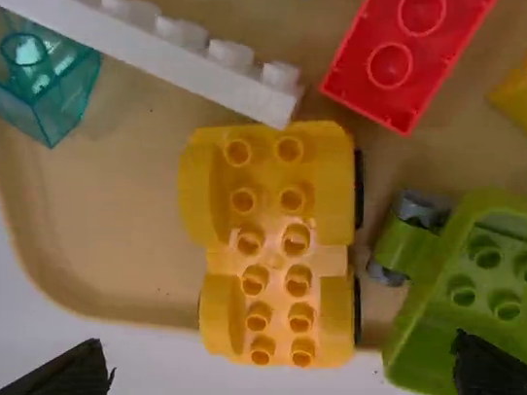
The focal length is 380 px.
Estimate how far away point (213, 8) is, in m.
0.125
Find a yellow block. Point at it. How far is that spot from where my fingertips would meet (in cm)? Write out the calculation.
Where the fingertips would meet: at (281, 358), depth ≈ 9.5 cm
Yellow block: at (267, 195), depth ≈ 12.5 cm
Ahead = object depth - fingertip depth = 12.5 - 9.5 = 3.0 cm
Right of the fingertips ≈ -0.4 cm
Down from the fingertips ≈ -4.3 cm
Total distance = sqrt(ahead^2 + right^2 + down^2) = sqrt(3.0^2 + (-0.4)^2 + (-4.3)^2) = 5.3 cm
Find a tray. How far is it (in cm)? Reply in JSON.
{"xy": [99, 238], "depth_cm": 16.9}
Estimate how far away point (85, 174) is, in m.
0.157
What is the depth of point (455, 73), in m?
0.123
